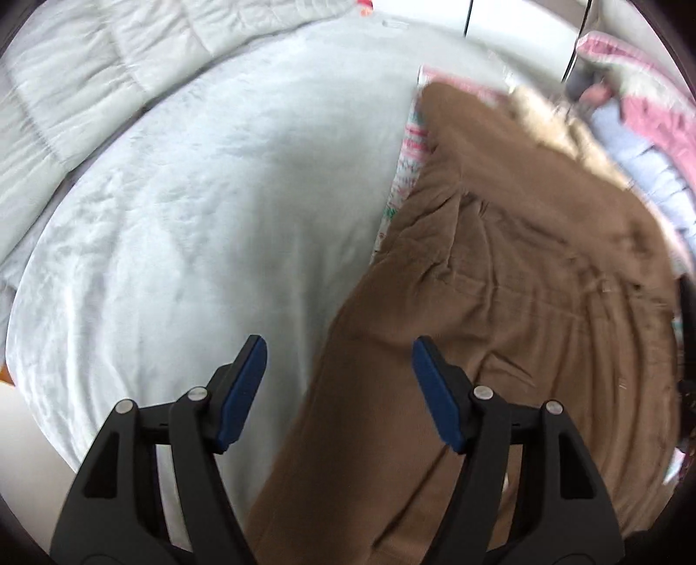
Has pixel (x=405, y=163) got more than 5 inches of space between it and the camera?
Yes.
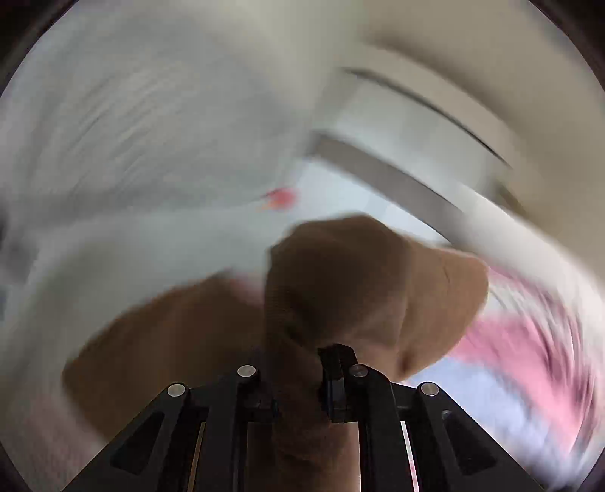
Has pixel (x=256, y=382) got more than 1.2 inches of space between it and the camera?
Yes.
